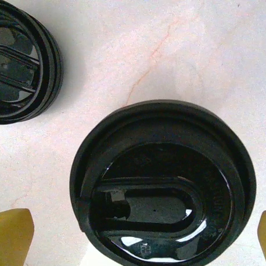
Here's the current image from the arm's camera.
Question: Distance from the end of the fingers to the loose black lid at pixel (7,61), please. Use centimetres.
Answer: around 17.1 cm

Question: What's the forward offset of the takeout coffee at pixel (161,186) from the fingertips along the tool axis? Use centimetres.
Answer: around 0.6 cm

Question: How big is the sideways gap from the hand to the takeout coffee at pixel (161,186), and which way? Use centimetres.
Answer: right: 0.6 cm

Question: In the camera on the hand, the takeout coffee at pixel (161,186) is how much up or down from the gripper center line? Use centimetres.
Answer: up: 1.3 cm

